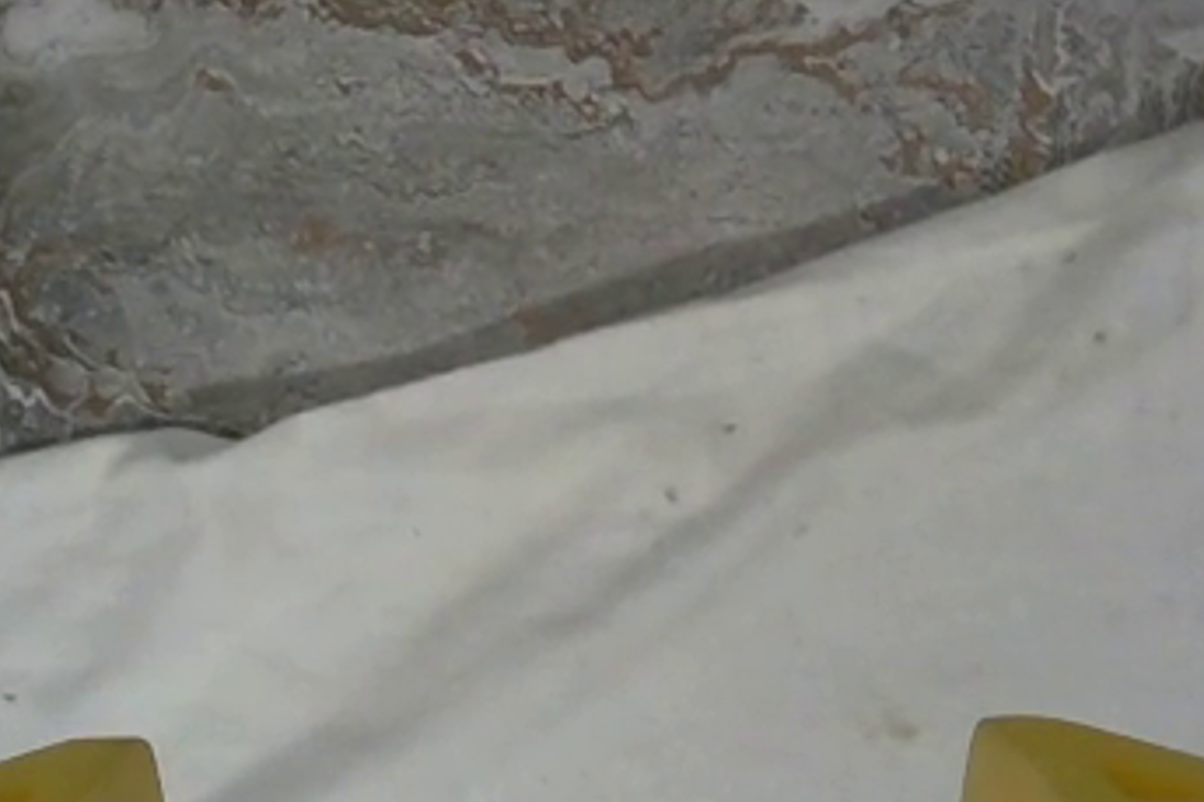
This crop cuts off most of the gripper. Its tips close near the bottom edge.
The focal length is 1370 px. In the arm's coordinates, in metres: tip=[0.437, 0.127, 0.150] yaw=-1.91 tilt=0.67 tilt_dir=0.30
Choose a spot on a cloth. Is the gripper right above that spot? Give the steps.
Cloth: pixel (554, 677)
Where the gripper would land: (921, 558)
Offset right in the picture ≈ -0.062 m
Offset up in the picture ≈ -0.022 m
Picture right, in the arm's axes = (cos(yaw), sin(yaw)) = (cos(-1.91), sin(-1.91)) = (-0.333, -0.943)
Picture up, in the arm's axes = (-sin(yaw), cos(yaw)) = (0.943, -0.333)
Move = offset right × picture right + offset up × picture up = -0.062 × (-0.333, -0.943) + (-0.022) × (0.943, -0.333) = (0.000, 0.066) m
New position = tip + move = (0.437, 0.127) + (0.000, 0.066) = (0.437, 0.193) m
Length of the move = √(0.000² + 0.066²) = 0.066 m
Lined up (within 0.02 m)? 0.066 ≥ 0.02, so no
